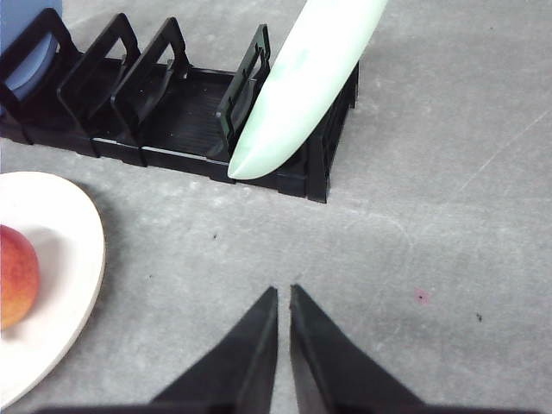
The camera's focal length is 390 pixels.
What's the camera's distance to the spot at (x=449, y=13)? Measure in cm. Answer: 40.9 cm
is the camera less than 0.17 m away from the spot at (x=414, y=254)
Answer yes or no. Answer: No
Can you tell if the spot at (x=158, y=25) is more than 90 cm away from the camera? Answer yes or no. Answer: No
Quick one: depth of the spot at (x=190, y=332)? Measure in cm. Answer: 27.1 cm
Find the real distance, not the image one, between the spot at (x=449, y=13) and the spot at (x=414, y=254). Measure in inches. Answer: 11.1 in
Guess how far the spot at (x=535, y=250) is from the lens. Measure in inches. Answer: 10.6 in
